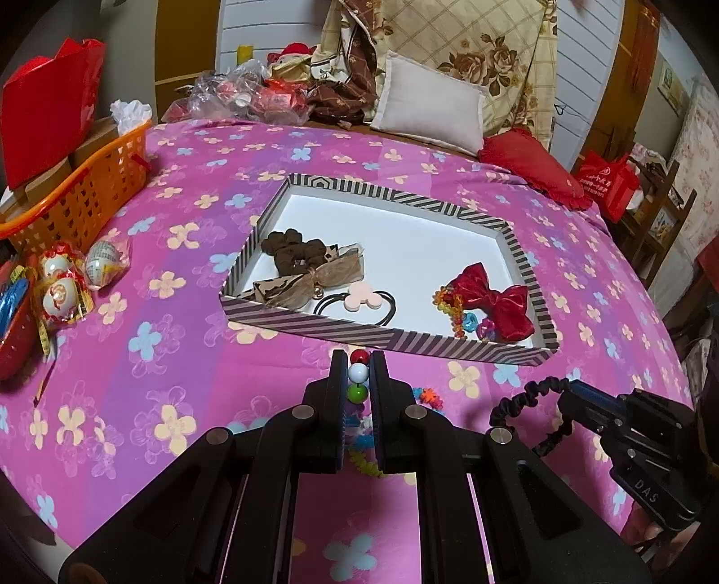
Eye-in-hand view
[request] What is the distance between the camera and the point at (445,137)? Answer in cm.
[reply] approx. 78 cm
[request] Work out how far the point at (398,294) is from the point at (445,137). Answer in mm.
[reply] approx. 768 mm
